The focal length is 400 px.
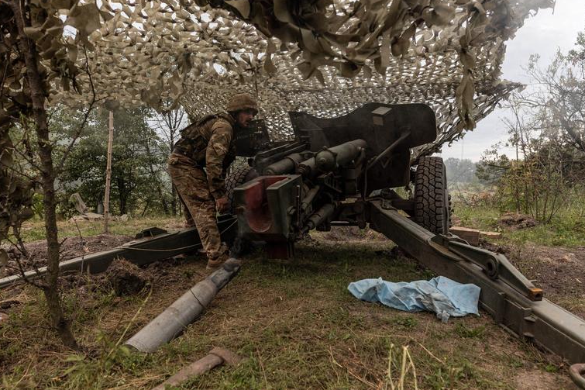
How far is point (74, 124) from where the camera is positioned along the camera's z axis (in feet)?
45.9

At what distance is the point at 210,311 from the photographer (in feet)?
9.40

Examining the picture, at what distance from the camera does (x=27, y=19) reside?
6.17 feet

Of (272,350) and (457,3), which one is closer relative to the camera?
(457,3)

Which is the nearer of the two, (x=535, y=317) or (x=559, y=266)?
(x=535, y=317)

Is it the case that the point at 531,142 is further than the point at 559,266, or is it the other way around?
the point at 531,142

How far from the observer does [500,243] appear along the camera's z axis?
5488 millimetres

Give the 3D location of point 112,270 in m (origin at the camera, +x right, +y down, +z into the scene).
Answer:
(-1.40, 0.58, 3.09)

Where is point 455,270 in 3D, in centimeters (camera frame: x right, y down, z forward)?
(122, 57, 301)

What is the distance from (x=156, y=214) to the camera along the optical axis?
1579 cm

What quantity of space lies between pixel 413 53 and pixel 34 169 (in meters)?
3.39

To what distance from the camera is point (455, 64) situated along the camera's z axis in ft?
13.4

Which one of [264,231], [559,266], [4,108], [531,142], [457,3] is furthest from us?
[531,142]

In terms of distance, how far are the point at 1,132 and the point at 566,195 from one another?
30.1ft

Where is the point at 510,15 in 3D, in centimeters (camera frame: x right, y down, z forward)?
(110, -91, 206)

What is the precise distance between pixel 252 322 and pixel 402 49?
184 centimetres

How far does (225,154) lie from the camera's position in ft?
13.0

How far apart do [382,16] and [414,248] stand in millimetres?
2330

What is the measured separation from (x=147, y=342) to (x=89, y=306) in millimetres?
948

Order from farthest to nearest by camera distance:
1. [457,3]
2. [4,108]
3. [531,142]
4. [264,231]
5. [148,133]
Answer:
[148,133]
[531,142]
[264,231]
[4,108]
[457,3]

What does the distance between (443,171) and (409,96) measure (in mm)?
984

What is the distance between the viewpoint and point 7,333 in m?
2.33

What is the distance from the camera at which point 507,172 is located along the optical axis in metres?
9.63
